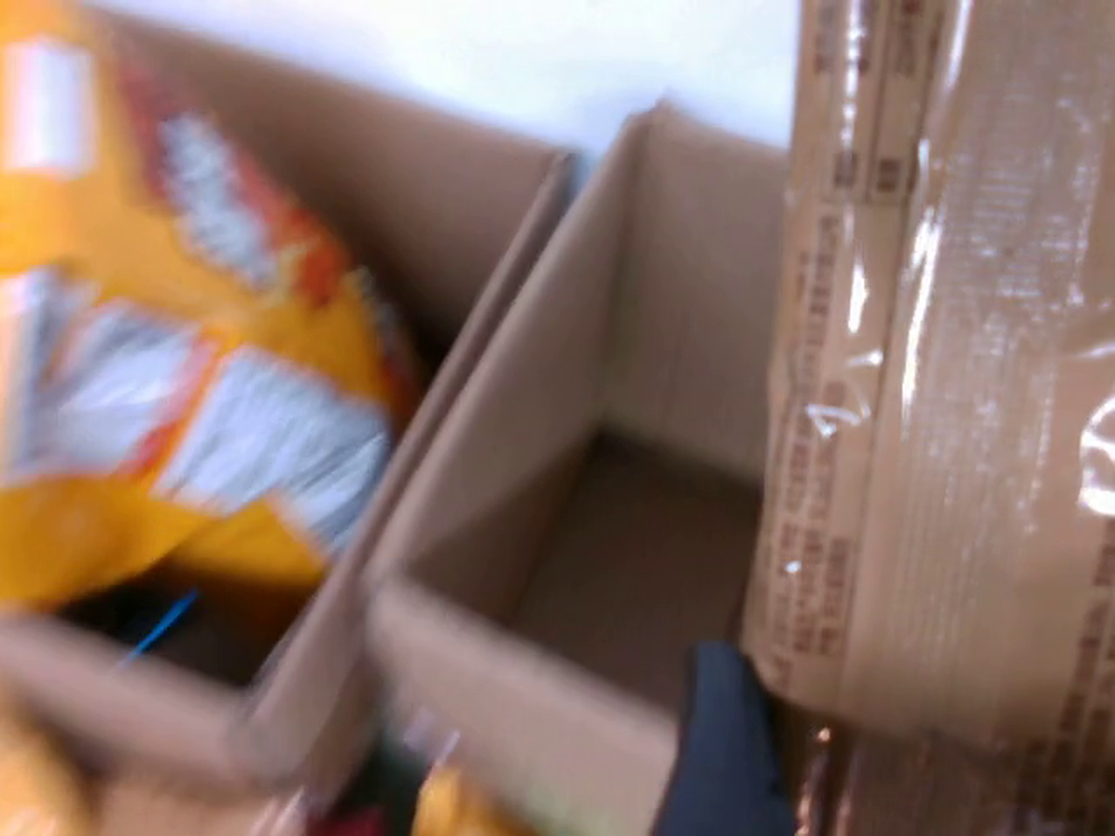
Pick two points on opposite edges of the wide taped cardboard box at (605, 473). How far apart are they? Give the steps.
Physical size ~ 20.8 cm
Opposite edges: (475, 774), (748, 146)
Size in pixels = sqrt((748 - 475)**2 + (774 - 146)**2) = 685 px
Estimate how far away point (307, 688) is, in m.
0.283
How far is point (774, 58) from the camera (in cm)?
32.9
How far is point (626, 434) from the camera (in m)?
0.473
